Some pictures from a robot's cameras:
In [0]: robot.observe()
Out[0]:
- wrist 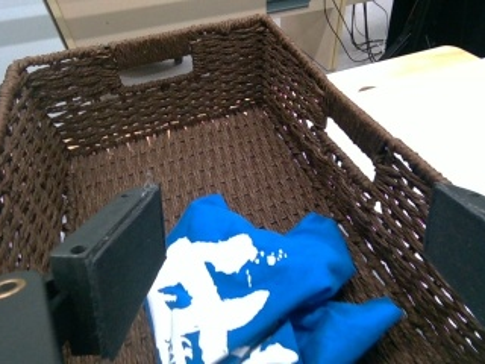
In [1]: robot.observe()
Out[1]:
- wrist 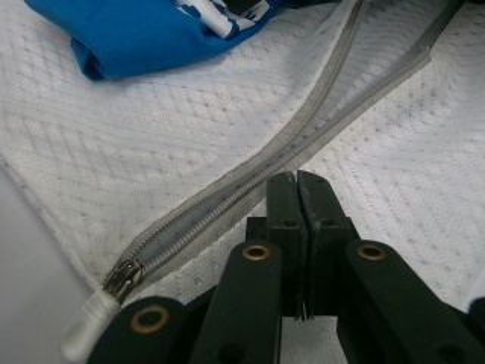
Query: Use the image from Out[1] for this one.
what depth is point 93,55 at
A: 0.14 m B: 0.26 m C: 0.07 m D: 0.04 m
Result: A
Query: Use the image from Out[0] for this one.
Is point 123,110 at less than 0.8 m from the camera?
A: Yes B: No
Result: A
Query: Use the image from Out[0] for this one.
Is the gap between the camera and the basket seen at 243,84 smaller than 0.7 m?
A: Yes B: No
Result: A
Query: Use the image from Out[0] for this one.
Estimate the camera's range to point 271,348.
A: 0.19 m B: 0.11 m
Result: A
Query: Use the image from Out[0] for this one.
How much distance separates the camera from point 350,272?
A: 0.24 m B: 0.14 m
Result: A
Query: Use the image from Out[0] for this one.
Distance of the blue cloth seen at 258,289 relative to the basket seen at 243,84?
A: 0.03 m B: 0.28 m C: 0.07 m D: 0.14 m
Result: B
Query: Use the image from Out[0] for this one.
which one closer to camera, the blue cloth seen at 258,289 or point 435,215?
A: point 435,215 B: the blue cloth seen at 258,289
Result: A
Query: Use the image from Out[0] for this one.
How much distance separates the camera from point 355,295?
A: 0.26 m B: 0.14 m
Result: A
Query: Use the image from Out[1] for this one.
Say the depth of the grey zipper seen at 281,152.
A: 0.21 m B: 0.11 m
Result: B
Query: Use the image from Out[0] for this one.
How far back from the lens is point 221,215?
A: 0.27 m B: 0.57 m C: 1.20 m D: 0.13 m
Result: A
